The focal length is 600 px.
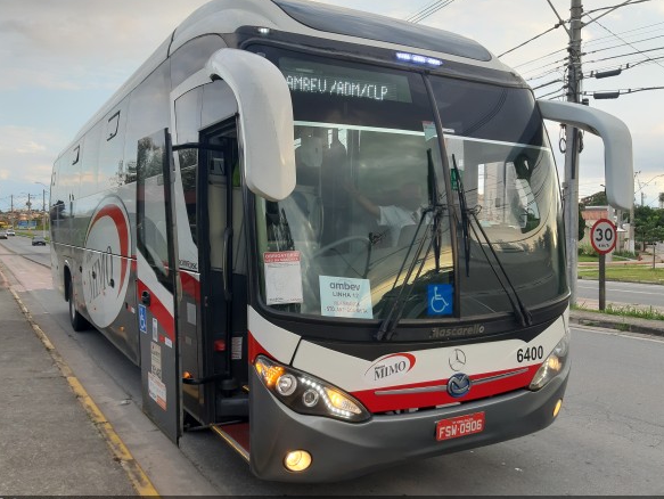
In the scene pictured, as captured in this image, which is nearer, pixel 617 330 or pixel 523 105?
pixel 523 105

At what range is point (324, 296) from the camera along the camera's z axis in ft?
11.5

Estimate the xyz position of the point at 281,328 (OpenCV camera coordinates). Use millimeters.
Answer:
(-284, 448, 3398)

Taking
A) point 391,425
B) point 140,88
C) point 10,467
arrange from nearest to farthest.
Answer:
point 391,425, point 10,467, point 140,88

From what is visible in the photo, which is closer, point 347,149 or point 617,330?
point 347,149

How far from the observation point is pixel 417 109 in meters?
3.97

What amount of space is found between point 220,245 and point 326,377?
1472 millimetres

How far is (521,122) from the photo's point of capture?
4479mm

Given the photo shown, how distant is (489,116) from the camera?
4.30 meters

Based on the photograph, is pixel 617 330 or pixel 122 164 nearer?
pixel 122 164

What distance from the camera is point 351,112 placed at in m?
3.79

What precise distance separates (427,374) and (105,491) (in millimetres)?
2401

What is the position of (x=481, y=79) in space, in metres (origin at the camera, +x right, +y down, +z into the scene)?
(1.08, -1.23, 4.39)

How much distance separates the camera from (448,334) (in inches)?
146

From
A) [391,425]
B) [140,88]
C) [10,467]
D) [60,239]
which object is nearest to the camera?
[391,425]

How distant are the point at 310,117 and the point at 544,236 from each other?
191 cm

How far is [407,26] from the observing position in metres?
4.75

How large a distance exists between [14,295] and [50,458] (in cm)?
1300

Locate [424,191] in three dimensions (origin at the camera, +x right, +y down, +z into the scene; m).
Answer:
(0.58, -0.36, 3.82)

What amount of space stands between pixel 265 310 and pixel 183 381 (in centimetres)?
162

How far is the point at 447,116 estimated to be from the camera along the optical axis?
4.05 metres

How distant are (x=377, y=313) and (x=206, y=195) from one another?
1.64 metres

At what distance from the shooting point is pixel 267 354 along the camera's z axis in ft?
11.3
